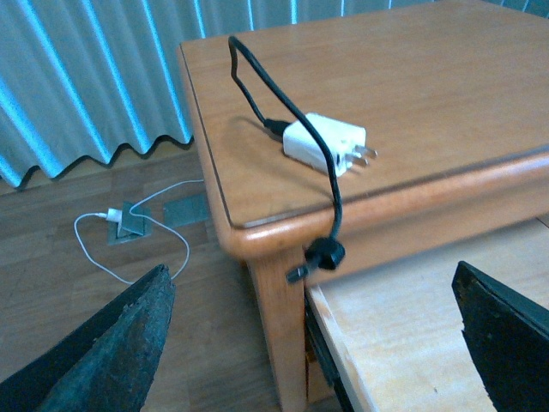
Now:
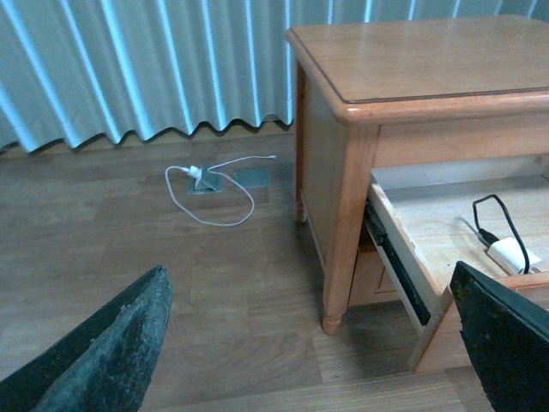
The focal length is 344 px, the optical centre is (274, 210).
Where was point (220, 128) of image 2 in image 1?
[143, 150]
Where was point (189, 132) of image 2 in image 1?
[105, 161]
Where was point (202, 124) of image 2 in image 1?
[122, 147]
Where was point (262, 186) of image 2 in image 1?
[198, 221]
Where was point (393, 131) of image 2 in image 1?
hidden
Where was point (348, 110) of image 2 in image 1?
[242, 240]
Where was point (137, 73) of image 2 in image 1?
[23, 101]
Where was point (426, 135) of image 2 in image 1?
[379, 234]
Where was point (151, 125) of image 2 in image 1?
[57, 159]
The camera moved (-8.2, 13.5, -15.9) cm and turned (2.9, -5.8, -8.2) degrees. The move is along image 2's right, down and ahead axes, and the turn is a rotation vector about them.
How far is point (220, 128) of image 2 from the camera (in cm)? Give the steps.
Match in image 1: (143, 150)
Lens distortion: small
With the camera's turn undone = (143, 150) rotated by (-2.9, 5.8, 8.2) degrees = (190, 154)
Parallax in x = 190 - 220 = -30 px
Pixels from centre = 190 - 274 = -84 px
Depth = (focal length * move right - pixels from centre * move ahead) / parallax = (344 * (-8.2) - (-84) * (-15.9)) / (-30) = (-2820.8 - 1335.6) / (-30) = -4156.4 / (-30) = 138.5 cm
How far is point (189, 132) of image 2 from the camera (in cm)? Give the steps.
Match in image 1: (105, 161)
Lens distortion: small
With the camera's turn undone = (105, 161) rotated by (-2.9, 5.8, 8.2) degrees = (154, 160)
Parallax in x = 154 - 189 = -35 px
Pixels from centre = 154 - 274 = -120 px
Depth = (focal length * move right - pixels from centre * move ahead) / parallax = (344 * (-8.2) - (-120) * (-15.9)) / (-35) = (-2820.8 - 1908) / (-35) = -4728.8 / (-35) = 135.1 cm
